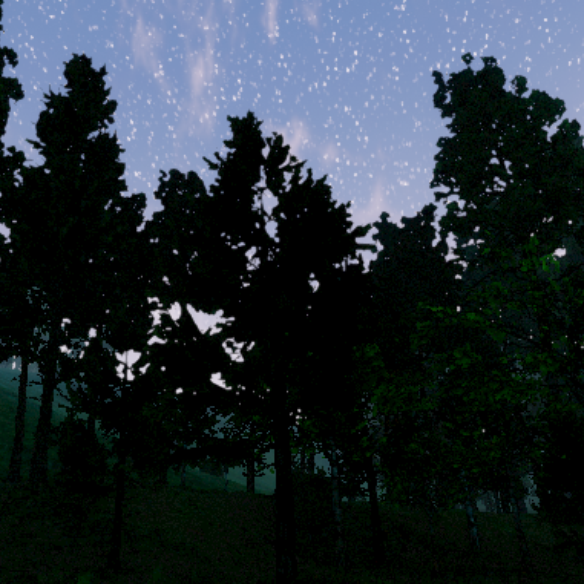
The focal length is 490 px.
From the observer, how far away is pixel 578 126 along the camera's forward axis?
5593 cm

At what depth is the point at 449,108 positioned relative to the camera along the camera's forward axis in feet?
218

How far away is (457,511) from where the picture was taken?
4025 cm

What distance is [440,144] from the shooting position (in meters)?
63.0

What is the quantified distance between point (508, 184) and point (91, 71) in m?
42.4

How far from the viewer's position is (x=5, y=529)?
1850 centimetres

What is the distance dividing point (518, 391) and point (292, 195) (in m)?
17.0

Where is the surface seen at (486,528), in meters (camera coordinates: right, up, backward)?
(15.41, -18.84, -38.75)

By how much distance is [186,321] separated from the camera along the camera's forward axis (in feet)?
28.1

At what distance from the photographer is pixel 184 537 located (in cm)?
2148

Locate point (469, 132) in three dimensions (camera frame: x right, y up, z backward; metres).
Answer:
(20.07, 17.91, -59.02)

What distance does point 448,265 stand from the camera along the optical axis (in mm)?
62387

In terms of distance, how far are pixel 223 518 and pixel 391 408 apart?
16.0 m

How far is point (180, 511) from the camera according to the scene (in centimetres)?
2410

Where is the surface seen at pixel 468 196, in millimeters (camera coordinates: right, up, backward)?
(21055, 11201, -61756)
